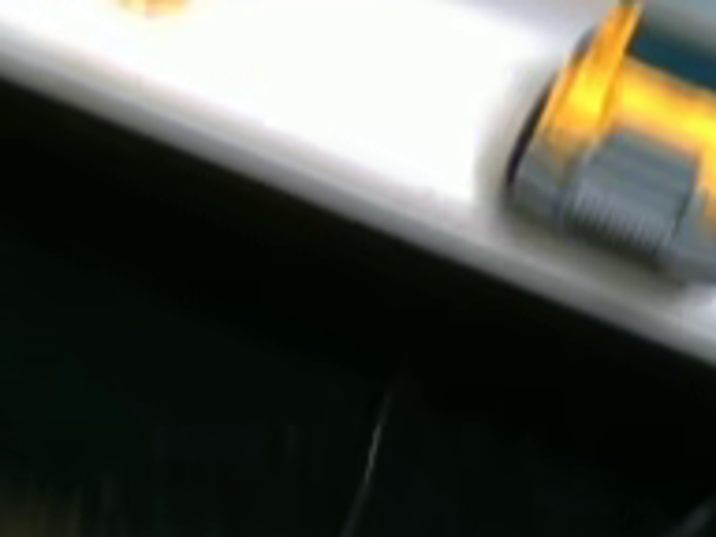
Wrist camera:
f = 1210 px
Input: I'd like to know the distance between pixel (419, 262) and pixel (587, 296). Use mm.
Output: 156
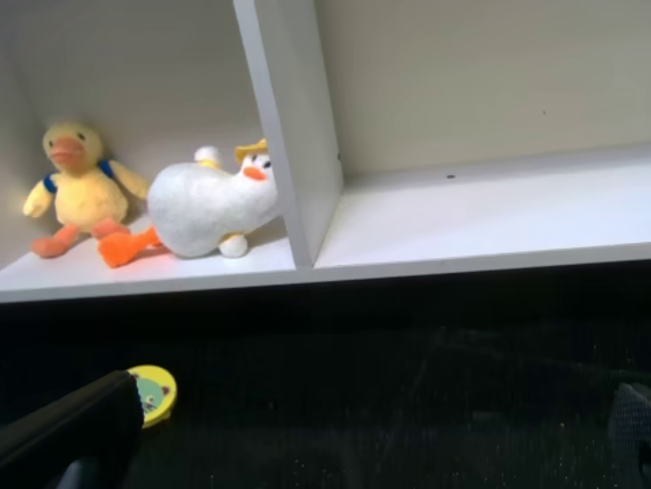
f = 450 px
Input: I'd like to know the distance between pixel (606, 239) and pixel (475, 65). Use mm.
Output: 233
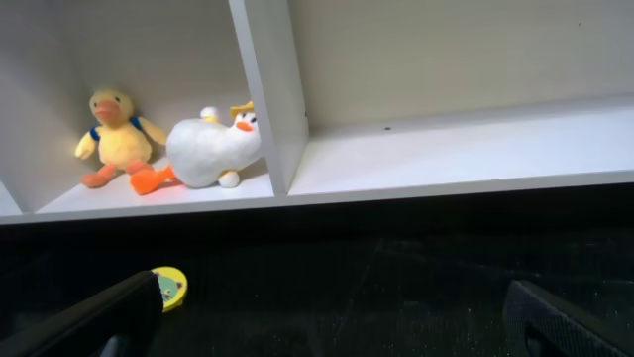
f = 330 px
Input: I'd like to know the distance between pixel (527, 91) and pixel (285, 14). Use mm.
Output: 346
